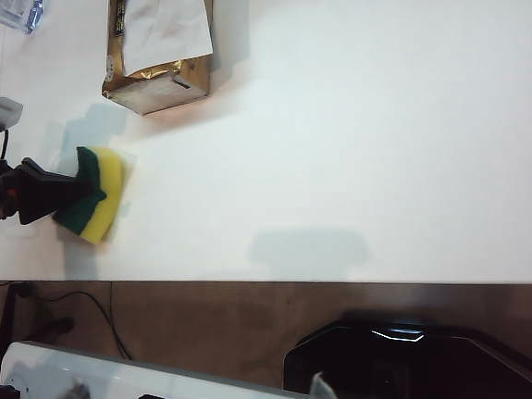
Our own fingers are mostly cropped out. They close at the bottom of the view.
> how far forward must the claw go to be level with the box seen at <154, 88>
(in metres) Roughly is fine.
Looks like 0.34 m.
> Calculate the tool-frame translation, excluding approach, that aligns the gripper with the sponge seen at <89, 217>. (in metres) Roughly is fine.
Move the gripper 0.17 m left and 0.16 m down.
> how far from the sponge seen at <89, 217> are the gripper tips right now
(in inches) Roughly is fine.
That's about 16 in.
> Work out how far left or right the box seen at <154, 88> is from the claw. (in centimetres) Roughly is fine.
Looks like 8 cm left.
